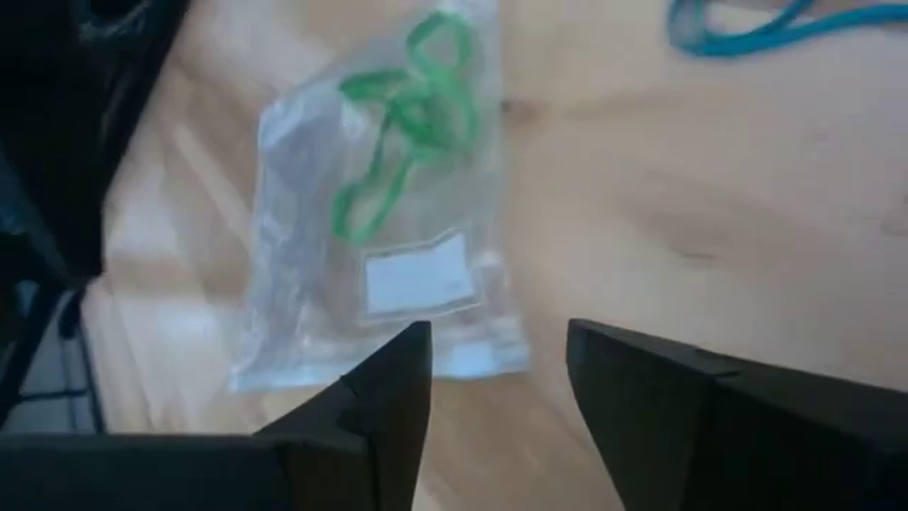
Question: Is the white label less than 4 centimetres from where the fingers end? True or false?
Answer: False

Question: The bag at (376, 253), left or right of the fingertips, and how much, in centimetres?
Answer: 4.4 centimetres to the left

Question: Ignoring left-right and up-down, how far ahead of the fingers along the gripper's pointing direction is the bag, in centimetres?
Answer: About 8.7 centimetres

